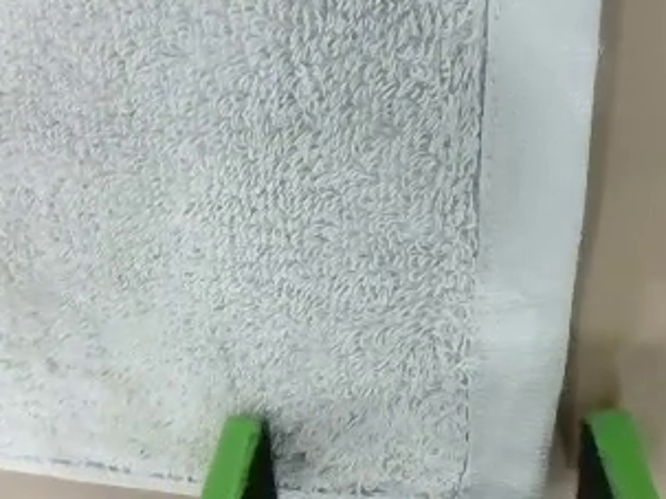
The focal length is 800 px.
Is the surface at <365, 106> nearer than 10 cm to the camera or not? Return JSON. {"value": false}
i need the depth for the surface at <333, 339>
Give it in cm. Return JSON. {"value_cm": 14.7}
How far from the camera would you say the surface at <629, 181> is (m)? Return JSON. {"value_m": 0.126}
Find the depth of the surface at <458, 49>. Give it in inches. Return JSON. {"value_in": 4.8}
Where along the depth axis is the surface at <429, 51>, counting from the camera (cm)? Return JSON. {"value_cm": 12.2}
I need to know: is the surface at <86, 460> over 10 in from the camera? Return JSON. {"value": false}
